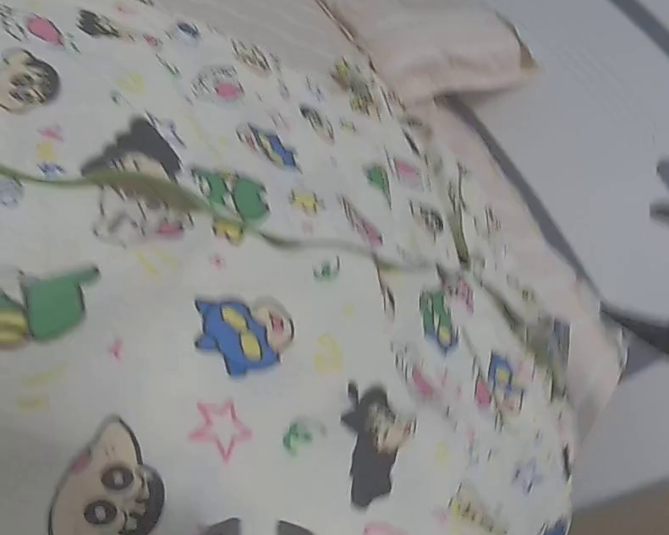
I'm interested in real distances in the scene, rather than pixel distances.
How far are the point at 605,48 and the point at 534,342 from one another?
741 millimetres

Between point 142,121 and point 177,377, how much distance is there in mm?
131

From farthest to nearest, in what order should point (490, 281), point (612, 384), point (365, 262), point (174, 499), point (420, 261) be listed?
point (612, 384)
point (490, 281)
point (420, 261)
point (365, 262)
point (174, 499)

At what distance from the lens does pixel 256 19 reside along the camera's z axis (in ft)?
1.557

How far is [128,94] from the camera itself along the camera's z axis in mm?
228

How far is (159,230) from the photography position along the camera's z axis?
0.597ft

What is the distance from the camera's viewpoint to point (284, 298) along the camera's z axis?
0.216m

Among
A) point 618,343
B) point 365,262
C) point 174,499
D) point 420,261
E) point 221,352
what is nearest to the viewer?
point 174,499

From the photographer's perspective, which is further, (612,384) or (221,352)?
(612,384)

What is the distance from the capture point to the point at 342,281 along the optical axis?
0.249 m

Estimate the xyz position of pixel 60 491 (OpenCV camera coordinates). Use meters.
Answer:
(-0.075, 0.063, 0.098)

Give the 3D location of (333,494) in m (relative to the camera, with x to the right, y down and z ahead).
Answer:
(0.002, 0.093, 0.167)

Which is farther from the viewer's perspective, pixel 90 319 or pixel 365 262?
pixel 365 262

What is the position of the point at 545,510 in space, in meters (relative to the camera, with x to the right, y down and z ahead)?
(0.147, 0.158, 0.259)

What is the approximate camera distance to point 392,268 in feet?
1.024

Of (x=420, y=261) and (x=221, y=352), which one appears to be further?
(x=420, y=261)

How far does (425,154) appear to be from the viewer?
51.3 centimetres

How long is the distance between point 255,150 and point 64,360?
195mm

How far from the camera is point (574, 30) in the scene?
2.702 feet

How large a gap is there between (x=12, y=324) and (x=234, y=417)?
0.288 feet

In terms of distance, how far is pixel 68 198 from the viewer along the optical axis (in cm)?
16.4

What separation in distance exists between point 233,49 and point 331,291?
0.246m

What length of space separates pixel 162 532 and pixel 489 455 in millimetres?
224
